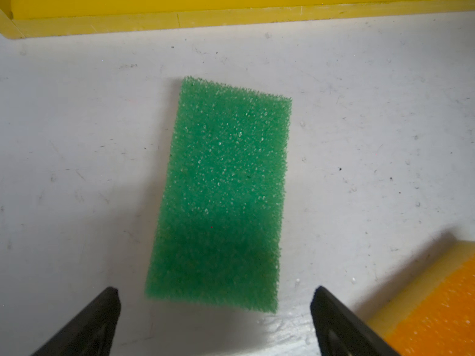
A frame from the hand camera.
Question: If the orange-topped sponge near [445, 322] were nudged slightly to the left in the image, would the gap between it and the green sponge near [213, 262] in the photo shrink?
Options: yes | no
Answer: yes

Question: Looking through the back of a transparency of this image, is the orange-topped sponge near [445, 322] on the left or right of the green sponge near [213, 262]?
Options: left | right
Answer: left

